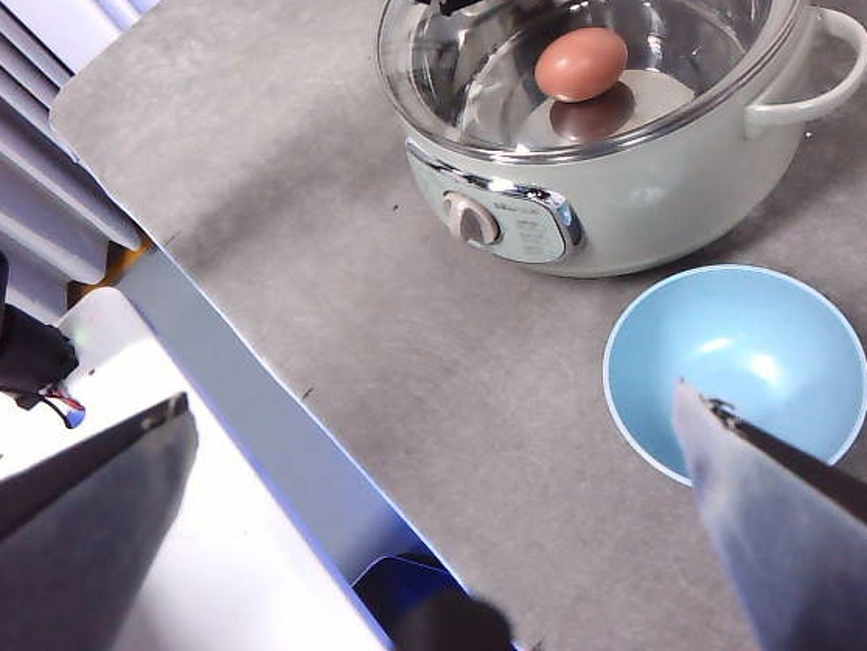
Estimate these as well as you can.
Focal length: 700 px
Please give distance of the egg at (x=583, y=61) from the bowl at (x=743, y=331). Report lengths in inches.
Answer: 7.2
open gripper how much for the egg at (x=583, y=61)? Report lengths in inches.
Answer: 2.2
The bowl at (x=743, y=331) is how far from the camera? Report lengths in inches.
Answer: 15.0
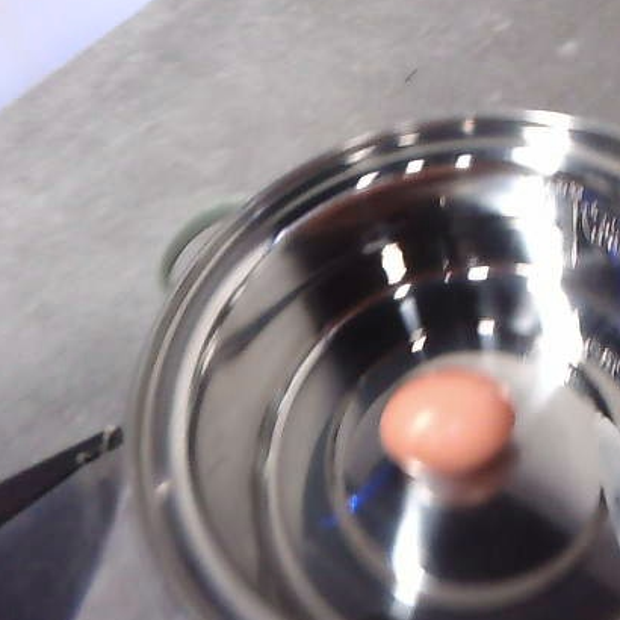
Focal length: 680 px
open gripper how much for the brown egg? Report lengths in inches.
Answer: 2.0
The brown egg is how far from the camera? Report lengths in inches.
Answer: 10.6
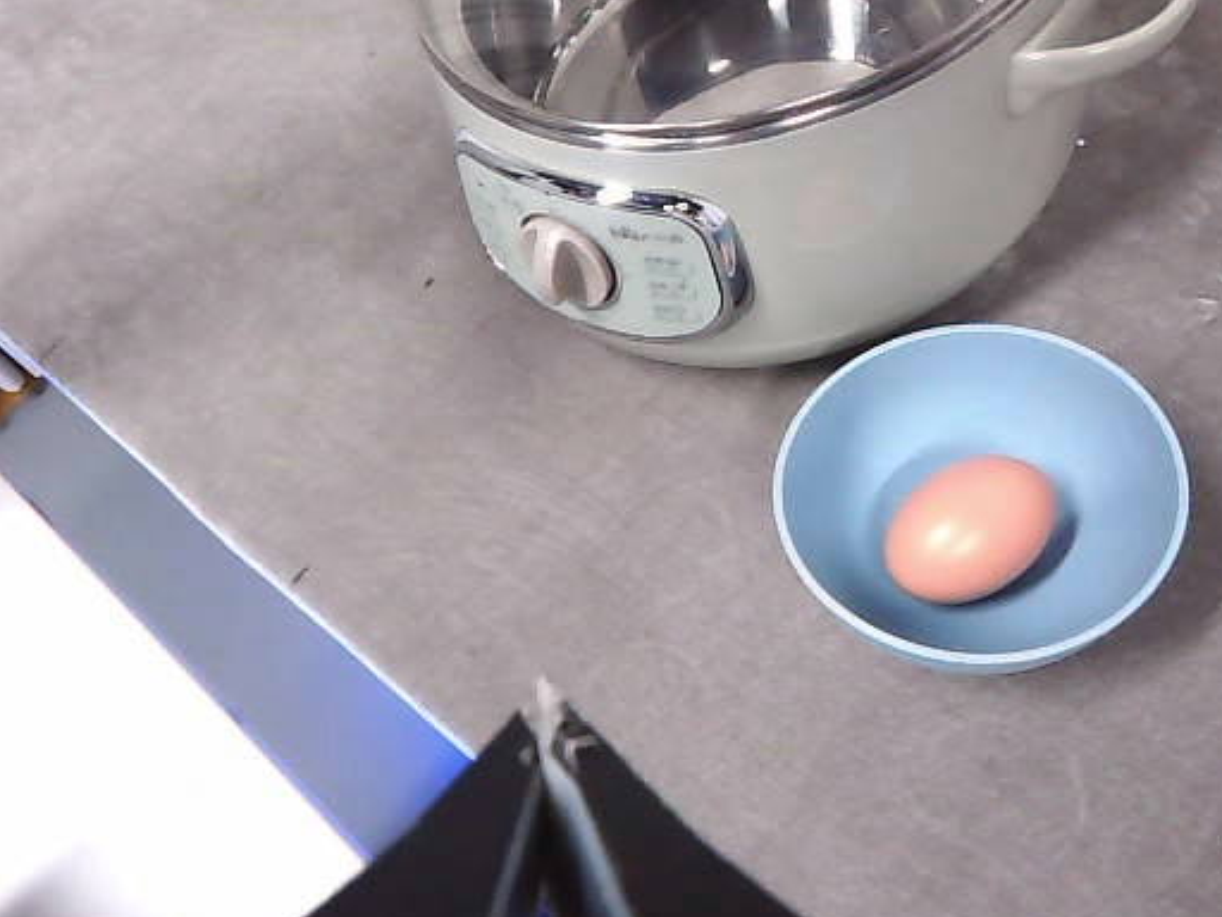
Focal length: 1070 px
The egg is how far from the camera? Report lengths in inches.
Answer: 13.8
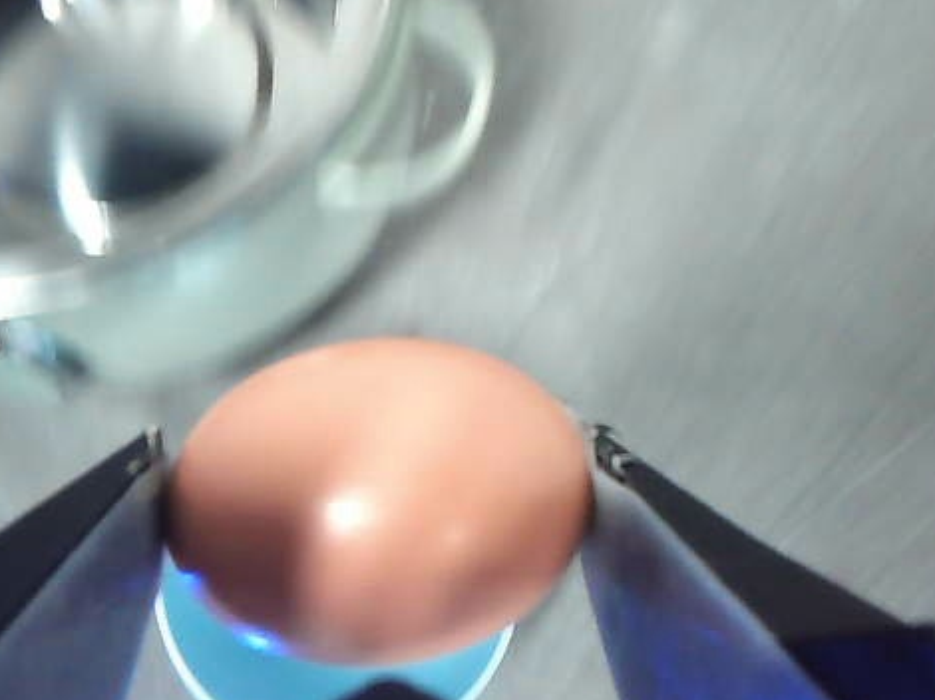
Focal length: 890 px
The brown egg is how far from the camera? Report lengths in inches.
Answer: 4.2
